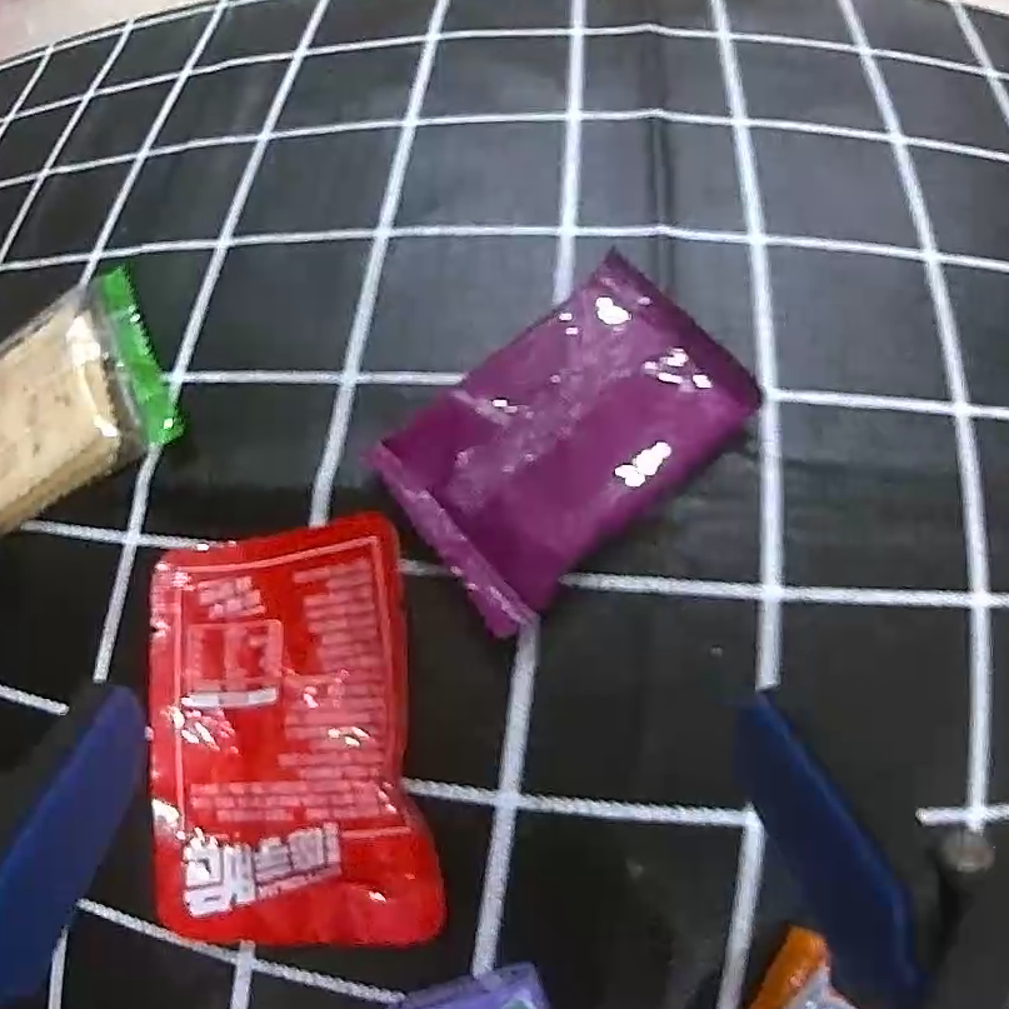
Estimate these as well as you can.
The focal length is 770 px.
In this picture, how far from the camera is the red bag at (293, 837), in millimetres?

Approximately 145 mm

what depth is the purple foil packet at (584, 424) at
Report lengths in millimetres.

Approximately 164 mm

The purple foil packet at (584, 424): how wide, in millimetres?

Approximately 50 mm

